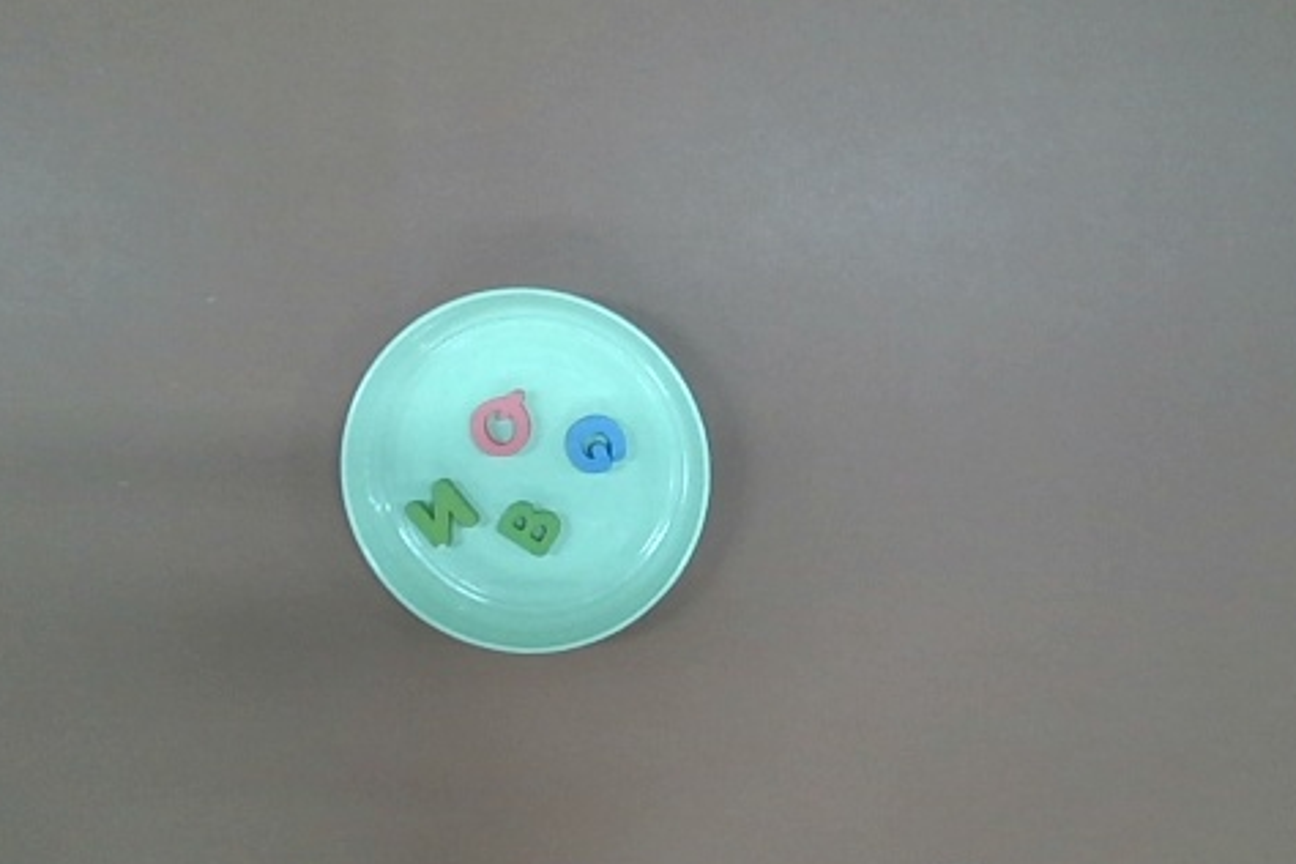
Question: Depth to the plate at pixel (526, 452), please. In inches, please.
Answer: Approx. 23.1 inches

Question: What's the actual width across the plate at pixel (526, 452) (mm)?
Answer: Approx. 197 millimetres

